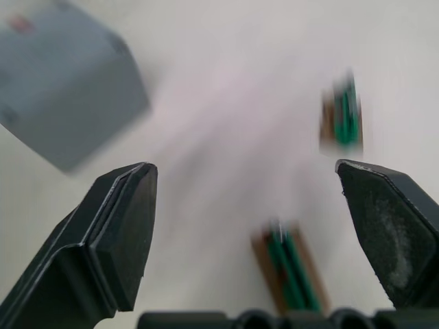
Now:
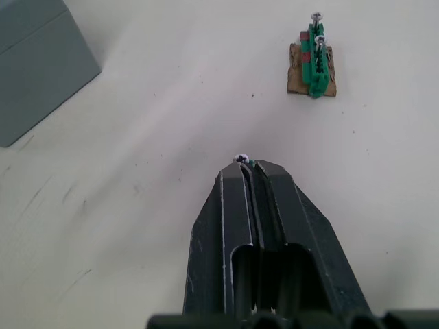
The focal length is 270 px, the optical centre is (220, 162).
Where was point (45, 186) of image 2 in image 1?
hidden
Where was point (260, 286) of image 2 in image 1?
on the gripper
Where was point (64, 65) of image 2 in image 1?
[122, 102]
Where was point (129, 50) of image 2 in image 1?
[177, 88]
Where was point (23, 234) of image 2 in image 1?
hidden
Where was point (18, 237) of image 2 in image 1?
hidden
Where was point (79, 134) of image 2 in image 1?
hidden
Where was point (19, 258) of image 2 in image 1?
hidden
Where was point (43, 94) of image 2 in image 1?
[103, 127]
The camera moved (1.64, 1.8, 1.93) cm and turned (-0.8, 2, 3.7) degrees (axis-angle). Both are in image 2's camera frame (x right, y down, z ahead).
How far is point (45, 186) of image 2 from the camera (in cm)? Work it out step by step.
In image 1: hidden, so can't triangulate
Estimated depth ≈ 12.9 cm
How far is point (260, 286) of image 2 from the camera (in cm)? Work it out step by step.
In image 1: it moves with the camera, so can't triangulate
Estimated depth ≈ 6.4 cm
